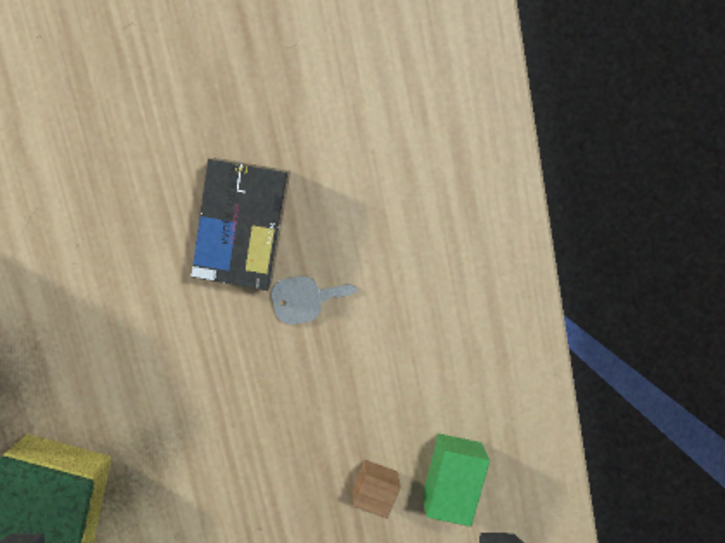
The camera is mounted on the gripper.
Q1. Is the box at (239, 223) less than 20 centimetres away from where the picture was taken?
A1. Nope.

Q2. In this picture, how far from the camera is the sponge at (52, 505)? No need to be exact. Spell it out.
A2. Thirty-eight centimetres.

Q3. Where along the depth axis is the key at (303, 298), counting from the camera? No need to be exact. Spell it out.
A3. Thirty-nine centimetres.

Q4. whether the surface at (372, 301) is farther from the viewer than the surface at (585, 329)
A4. Nope.

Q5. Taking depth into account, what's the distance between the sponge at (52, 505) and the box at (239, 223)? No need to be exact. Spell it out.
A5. Twenty centimetres.

